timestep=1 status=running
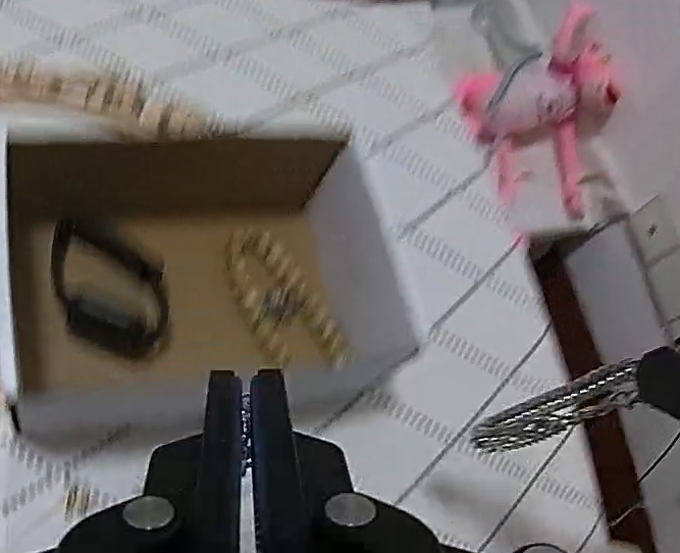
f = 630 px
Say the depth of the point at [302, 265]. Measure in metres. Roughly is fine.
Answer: 0.35
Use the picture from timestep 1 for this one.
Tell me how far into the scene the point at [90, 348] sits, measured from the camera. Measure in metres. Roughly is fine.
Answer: 0.28
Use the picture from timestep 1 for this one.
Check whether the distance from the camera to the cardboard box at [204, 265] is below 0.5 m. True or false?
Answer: True
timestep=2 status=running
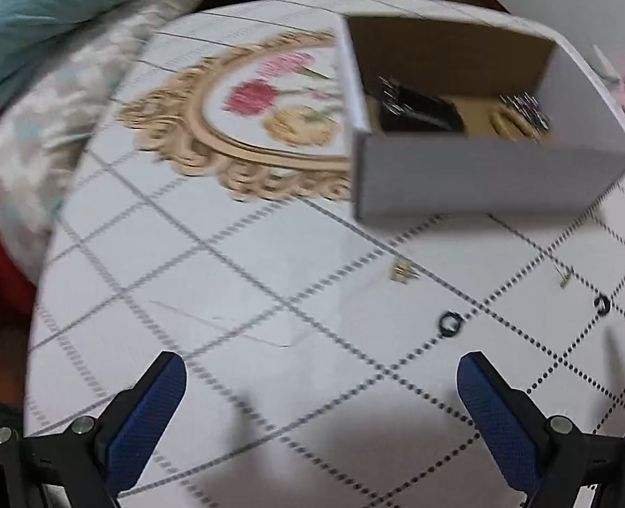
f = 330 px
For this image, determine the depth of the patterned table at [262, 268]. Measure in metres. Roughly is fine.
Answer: 0.18
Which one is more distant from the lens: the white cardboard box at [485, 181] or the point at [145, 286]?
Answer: point at [145, 286]
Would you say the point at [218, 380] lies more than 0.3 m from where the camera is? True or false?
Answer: False
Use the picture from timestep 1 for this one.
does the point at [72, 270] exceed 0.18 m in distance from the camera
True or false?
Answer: True
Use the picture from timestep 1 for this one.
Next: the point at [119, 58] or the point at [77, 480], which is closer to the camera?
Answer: point at [77, 480]
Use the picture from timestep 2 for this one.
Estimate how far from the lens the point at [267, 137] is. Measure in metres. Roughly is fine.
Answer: 0.22
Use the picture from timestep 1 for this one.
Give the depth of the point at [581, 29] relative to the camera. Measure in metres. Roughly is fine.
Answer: 0.85
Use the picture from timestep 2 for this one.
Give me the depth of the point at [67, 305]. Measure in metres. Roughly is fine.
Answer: 0.18
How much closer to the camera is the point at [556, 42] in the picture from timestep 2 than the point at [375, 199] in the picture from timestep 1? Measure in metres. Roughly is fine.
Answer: 0.14
